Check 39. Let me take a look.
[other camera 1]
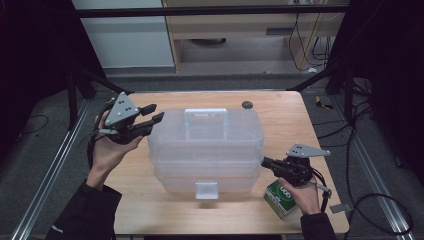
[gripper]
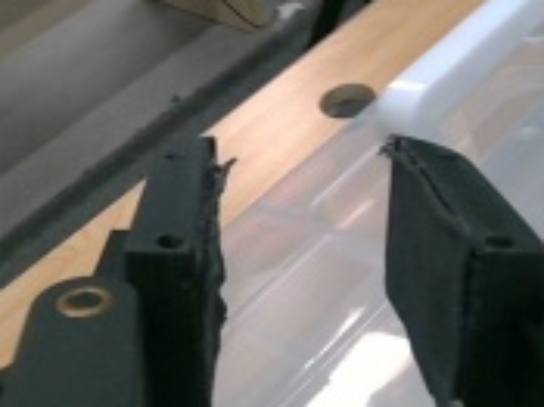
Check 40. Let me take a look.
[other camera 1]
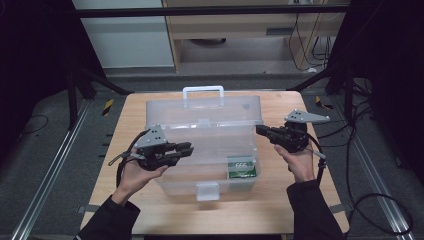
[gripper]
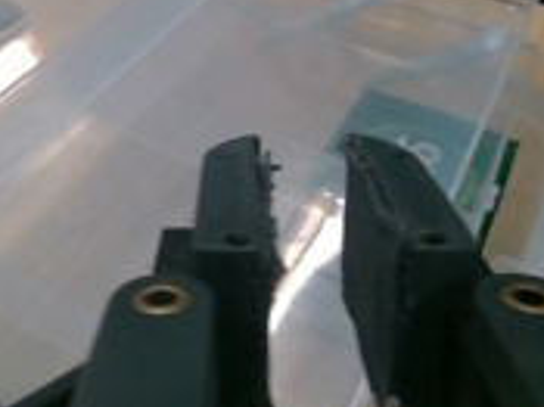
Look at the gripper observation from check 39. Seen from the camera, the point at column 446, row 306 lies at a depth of 0.085m.
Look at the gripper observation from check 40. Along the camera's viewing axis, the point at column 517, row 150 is 0.304m out.
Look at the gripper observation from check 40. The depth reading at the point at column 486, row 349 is 0.070m.
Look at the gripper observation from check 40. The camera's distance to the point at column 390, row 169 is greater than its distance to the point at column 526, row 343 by 0.035m.
